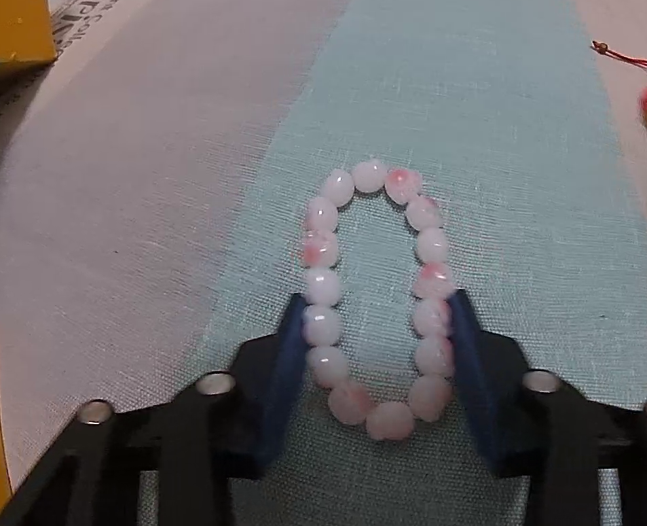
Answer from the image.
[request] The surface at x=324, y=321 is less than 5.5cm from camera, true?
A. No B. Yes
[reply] A
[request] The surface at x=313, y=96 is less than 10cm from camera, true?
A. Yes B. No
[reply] B
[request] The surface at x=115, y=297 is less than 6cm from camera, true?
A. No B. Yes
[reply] A
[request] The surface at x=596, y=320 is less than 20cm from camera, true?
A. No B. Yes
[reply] B
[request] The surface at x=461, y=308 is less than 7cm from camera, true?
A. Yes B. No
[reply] B
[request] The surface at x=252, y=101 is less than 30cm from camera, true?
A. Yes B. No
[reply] A
